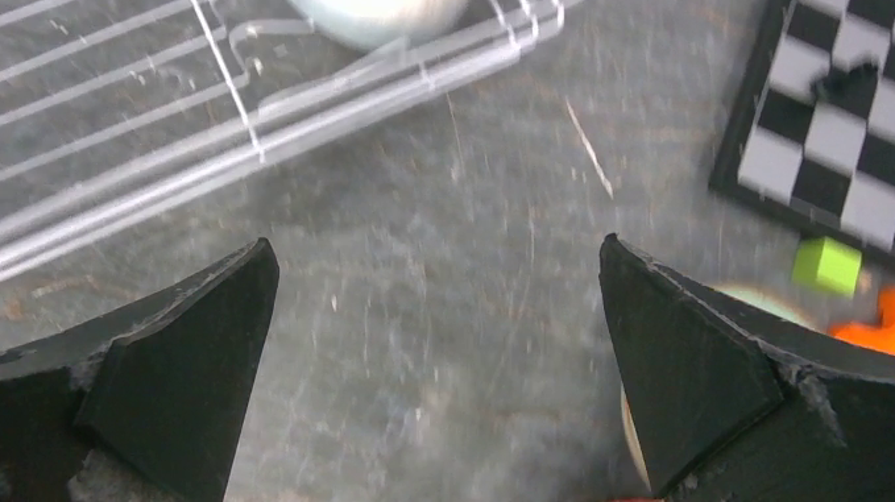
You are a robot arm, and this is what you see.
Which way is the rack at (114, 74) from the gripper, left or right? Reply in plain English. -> In this image, the rack at (114, 74) sits on the gripper's left.
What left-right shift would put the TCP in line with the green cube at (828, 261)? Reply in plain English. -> The lateral shift required before the jaws line up with the green cube at (828, 261) is 23.6 cm to the right.
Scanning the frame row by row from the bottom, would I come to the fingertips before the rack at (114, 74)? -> Yep.
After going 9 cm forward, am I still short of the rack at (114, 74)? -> Yep
